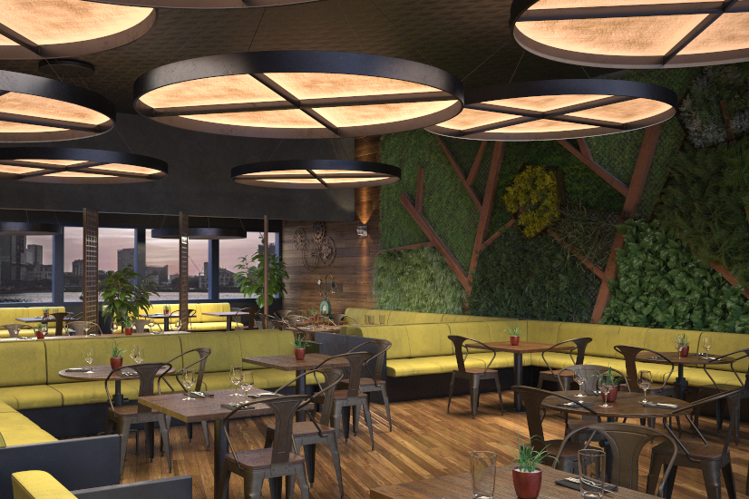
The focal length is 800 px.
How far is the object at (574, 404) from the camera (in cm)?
528.5
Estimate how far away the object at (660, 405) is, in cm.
522.7
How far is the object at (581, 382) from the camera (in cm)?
567.6
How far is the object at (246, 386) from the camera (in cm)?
537.4
